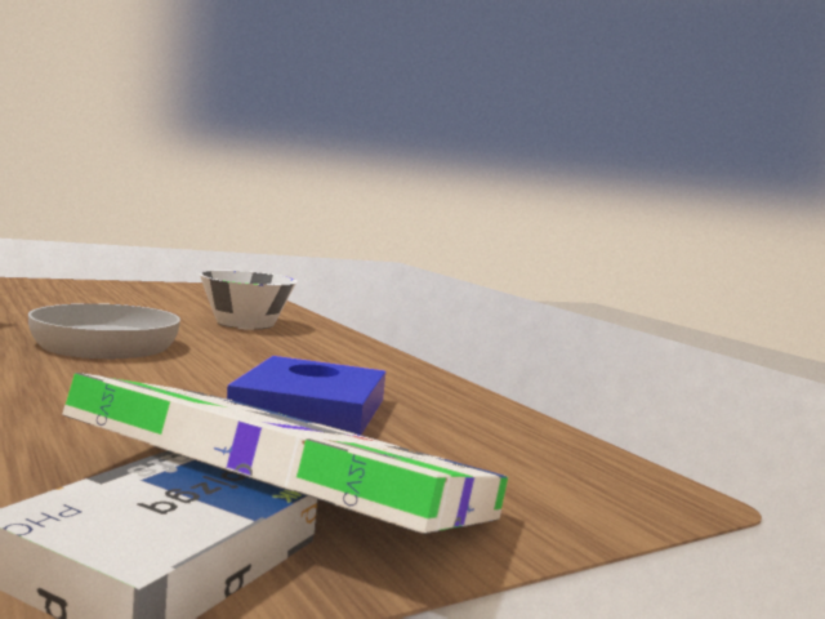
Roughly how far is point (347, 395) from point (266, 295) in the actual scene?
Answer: 9.3 in.
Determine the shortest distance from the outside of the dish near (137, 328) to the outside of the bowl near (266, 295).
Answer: 2.3 in.
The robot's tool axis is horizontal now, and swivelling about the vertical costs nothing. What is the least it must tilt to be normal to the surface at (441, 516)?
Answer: 0 degrees.
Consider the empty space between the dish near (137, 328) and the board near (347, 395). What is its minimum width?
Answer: 3.4 in.
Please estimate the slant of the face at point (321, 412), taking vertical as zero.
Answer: 0 degrees.
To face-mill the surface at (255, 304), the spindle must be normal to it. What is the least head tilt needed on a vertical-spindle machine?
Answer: 67 degrees.
